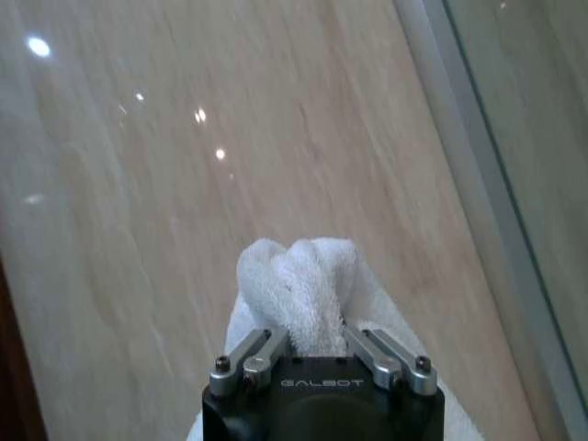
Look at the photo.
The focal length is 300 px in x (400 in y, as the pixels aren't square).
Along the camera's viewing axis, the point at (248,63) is 321 mm out.
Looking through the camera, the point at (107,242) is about 306 mm away.
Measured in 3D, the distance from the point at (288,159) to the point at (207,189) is 88 mm.
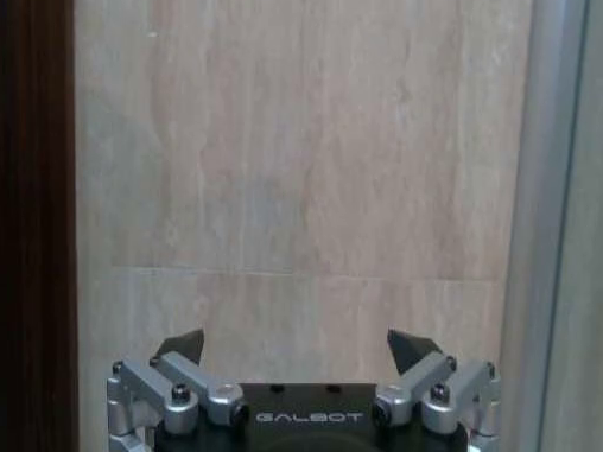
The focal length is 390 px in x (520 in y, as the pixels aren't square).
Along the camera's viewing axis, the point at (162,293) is 420 mm out.
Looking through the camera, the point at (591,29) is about 422 mm away.
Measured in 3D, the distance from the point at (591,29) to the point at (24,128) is 590 mm.
